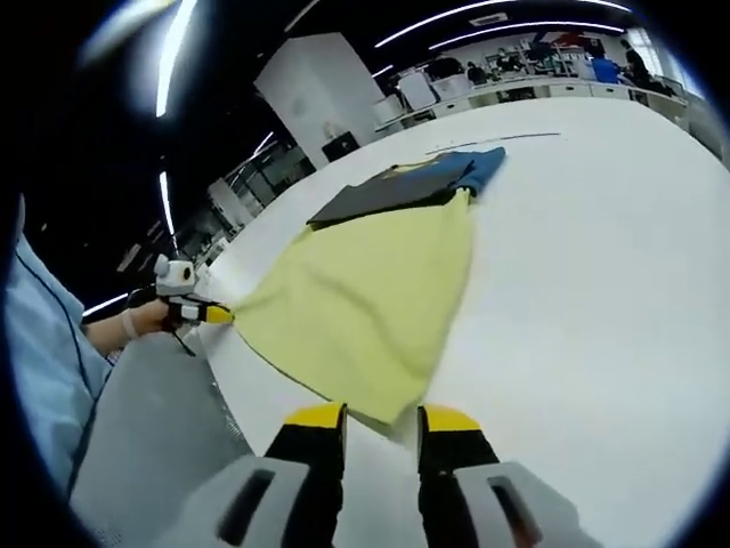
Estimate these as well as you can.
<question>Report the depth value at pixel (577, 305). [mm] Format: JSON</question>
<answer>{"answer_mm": 103}</answer>
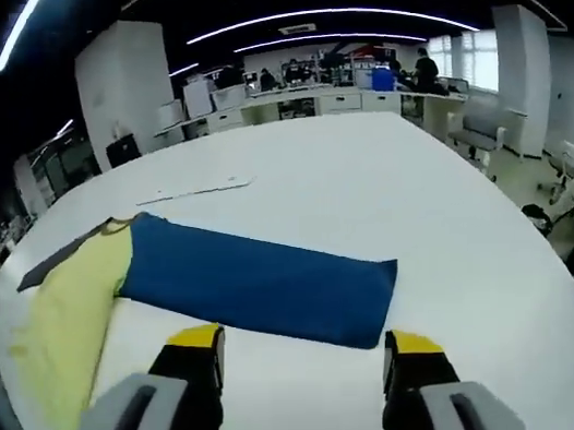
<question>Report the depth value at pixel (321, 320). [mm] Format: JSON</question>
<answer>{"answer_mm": 165}</answer>
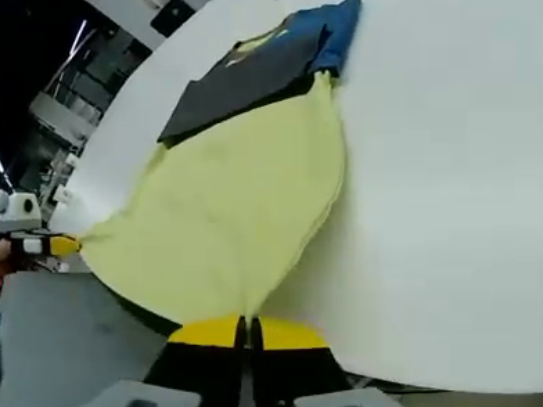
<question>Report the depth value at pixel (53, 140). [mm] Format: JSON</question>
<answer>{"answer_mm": 4599}</answer>
